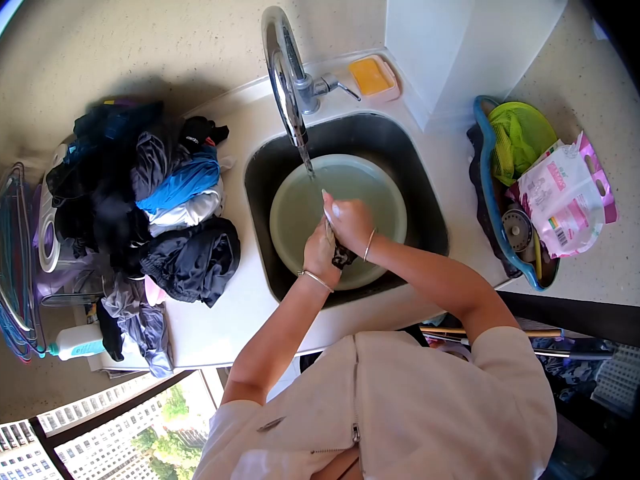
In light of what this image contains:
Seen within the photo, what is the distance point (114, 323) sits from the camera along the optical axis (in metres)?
0.433

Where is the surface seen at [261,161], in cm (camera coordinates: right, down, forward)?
(-14.5, -20.0, 58.4)

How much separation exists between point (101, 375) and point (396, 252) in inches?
35.60

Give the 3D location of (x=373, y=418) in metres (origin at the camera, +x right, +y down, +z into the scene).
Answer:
(0.058, 0.174, 0.192)

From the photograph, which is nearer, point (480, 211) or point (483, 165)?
point (483, 165)

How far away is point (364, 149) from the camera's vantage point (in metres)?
0.605

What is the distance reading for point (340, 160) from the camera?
1.882ft

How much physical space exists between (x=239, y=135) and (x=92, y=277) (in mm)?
557

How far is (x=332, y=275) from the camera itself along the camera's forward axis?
0.370 metres

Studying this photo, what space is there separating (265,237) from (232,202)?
0.122 metres

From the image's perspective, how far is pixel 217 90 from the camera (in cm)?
44.8

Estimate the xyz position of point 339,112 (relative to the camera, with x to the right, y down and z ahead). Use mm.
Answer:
(48, -282, 492)

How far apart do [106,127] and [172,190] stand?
18.2 cm

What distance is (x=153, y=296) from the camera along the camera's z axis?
432 millimetres

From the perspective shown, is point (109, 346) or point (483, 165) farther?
point (109, 346)

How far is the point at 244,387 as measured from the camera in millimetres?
301

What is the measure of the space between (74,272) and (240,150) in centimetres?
56.4

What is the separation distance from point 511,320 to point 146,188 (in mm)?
593

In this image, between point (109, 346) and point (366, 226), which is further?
point (109, 346)

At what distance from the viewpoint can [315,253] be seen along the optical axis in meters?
0.361

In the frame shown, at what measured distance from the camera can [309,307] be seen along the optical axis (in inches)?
13.70
